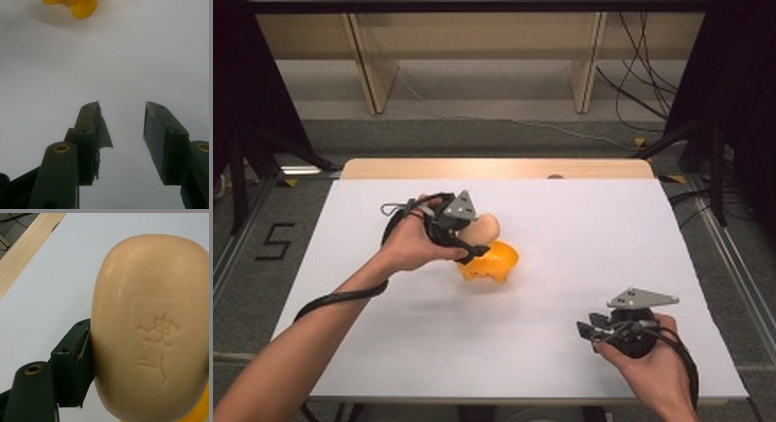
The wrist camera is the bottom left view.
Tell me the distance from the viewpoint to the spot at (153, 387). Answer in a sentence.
Along the camera's viewing axis, the spot at (153, 387) is 3.0 inches out.
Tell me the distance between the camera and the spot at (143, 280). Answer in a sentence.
The camera sees the spot at (143, 280) at a depth of 2.8 inches.
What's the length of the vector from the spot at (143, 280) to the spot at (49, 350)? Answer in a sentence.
From the spot at (143, 280) to the spot at (49, 350) it is 7.7 inches.
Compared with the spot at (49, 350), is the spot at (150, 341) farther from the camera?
no
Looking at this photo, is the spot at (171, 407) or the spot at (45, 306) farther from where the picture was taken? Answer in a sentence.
Of the spot at (171, 407) and the spot at (45, 306), the more remote from the camera is the spot at (45, 306).
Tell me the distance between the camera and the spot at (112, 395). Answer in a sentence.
The spot at (112, 395) sits 3.4 inches from the camera.
